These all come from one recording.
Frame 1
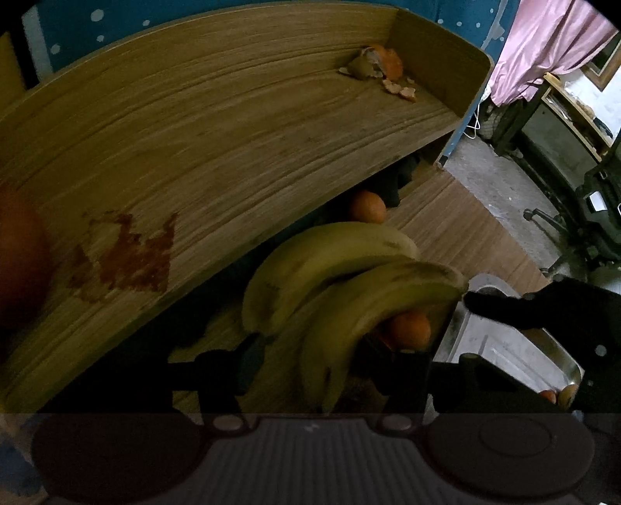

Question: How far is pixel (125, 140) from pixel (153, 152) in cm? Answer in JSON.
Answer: {"value_cm": 2.2}

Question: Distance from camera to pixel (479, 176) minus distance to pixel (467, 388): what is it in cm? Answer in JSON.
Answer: {"value_cm": 135.0}

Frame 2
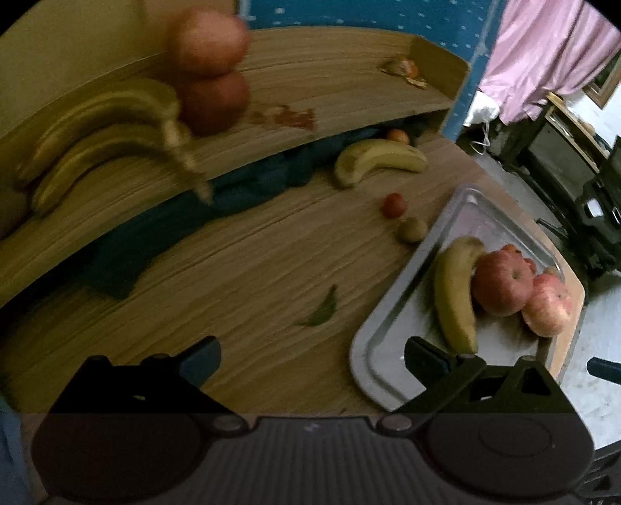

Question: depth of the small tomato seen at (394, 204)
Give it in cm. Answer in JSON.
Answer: {"value_cm": 27.9}

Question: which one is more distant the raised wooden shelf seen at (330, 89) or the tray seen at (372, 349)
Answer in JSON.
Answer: {"value": "raised wooden shelf"}

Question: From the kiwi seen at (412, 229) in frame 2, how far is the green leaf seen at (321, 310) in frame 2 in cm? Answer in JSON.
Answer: {"value_cm": 11.9}

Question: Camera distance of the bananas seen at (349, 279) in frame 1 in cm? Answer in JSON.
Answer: {"value_cm": 18.5}

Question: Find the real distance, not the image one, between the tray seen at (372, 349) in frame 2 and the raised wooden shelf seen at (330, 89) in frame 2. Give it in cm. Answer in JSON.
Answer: {"value_cm": 28.0}

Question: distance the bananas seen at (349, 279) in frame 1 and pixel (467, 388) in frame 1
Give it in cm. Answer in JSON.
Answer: {"value_cm": 11.9}

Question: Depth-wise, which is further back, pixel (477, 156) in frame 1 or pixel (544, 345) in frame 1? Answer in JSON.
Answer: {"value": "pixel (477, 156) in frame 1"}

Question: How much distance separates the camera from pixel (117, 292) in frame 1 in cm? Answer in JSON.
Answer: {"value_cm": 10.9}

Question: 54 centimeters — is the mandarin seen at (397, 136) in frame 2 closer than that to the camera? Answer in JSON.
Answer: {"value": true}

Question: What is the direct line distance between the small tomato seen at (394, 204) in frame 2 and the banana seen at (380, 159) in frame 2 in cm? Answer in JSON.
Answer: {"value_cm": 6.9}

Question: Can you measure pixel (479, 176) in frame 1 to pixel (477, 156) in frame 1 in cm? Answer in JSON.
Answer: {"value_cm": 19.9}

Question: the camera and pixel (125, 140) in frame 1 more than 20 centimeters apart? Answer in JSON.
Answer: {"value": false}

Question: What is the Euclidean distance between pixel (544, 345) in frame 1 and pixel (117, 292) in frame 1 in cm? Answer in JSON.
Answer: {"value_cm": 32.7}

